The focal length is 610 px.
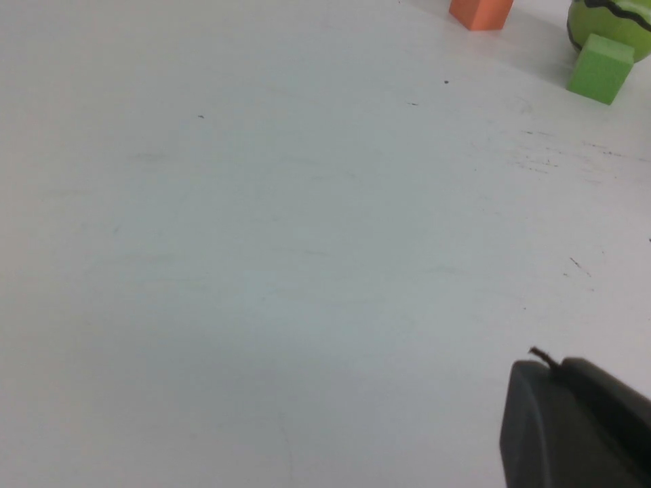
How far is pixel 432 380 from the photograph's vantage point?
0.254 m

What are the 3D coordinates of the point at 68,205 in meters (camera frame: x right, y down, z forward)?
(-0.121, -0.018, 0.288)

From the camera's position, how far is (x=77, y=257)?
26.6 cm

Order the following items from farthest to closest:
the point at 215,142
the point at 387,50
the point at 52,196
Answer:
the point at 387,50 > the point at 215,142 > the point at 52,196

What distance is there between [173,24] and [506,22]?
0.298 meters

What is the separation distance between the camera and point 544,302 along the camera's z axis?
30.2 centimetres

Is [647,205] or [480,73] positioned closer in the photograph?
[647,205]

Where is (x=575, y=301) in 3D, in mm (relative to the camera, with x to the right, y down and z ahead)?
(123, 29, 306)

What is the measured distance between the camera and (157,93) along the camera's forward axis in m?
0.372

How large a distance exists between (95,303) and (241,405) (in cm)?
7.6

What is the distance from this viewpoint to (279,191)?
325mm

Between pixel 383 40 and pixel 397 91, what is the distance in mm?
77

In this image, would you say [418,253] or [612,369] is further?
[418,253]

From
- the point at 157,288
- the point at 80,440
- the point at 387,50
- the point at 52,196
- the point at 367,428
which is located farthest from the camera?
the point at 387,50

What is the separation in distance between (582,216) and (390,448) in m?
0.204

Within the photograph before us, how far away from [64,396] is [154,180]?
129 millimetres

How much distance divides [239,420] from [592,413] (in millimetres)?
152

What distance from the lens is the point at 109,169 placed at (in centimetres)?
31.3

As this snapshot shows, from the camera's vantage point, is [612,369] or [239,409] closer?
[239,409]

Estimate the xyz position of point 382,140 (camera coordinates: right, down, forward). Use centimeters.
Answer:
(3.5, -6.4, 38.0)

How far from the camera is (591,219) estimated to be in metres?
0.361

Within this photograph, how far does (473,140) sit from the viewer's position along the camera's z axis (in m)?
0.401

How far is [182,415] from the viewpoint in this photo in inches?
8.71
